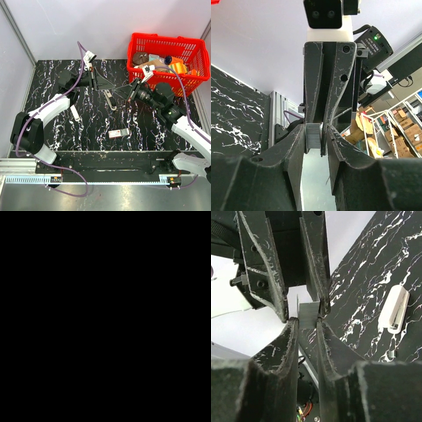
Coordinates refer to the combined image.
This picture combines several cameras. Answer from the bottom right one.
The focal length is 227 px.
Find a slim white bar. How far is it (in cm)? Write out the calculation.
Pixel: (395, 310)
Edges: (383, 305), (405, 312)
Apparent span = sqrt((405 - 383)^2 + (312 - 305)^2) = 23 px
Physical span: about 5.2 cm
Depth = focal length * physical span / apparent span = 227 * 5.2 / 23 = 51.3 cm
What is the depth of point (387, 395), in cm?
3.1
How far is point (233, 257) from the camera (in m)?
0.29
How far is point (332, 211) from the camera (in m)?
0.77
